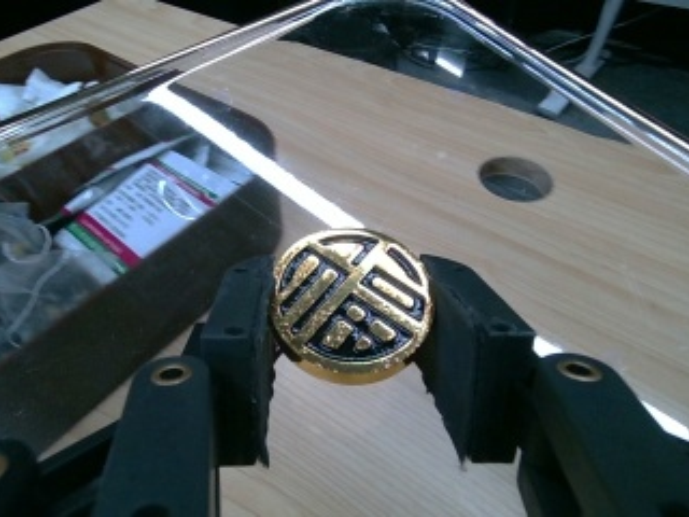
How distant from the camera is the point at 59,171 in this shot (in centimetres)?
27.0

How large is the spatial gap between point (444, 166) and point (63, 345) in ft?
0.88

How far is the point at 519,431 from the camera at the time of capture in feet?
0.25

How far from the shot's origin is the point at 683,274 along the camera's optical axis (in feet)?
0.93

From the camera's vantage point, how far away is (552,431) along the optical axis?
0.07 meters

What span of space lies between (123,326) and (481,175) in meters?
0.26

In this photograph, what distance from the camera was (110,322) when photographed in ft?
0.65

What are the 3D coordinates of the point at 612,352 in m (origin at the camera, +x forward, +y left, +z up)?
(0.248, -0.135, -0.048)

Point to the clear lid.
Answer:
(44, 130)

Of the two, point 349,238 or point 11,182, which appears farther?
point 11,182

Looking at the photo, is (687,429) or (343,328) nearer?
(343,328)

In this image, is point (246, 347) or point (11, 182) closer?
point (246, 347)

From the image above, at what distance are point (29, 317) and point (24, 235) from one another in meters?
0.05

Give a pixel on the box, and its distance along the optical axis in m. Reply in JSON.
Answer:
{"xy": [119, 313], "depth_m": 0.199}

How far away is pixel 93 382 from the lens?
206 mm

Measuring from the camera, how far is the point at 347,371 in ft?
0.28

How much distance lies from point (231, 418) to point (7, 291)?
17.9cm

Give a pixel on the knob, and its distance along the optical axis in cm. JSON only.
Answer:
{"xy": [349, 304], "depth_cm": 9.3}

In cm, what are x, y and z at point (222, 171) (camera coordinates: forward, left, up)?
(25.0, 6.6, 4.7)

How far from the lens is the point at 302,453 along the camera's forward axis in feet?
0.68
